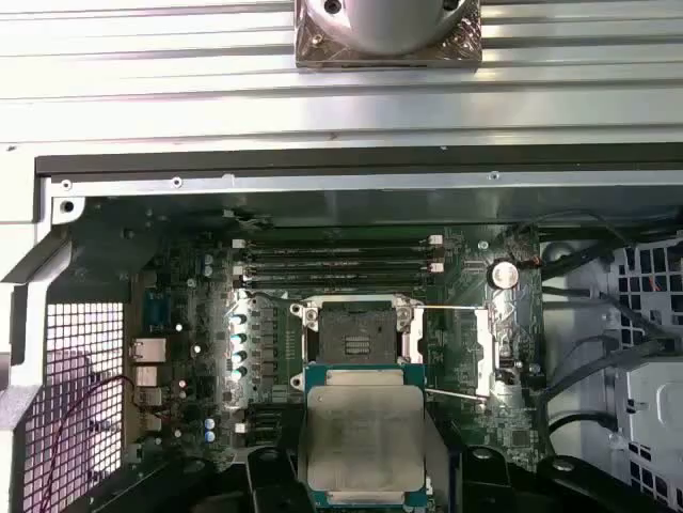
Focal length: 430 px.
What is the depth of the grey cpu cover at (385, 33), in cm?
36.5
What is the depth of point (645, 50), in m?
0.359
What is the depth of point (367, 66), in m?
0.365
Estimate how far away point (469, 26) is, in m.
0.353
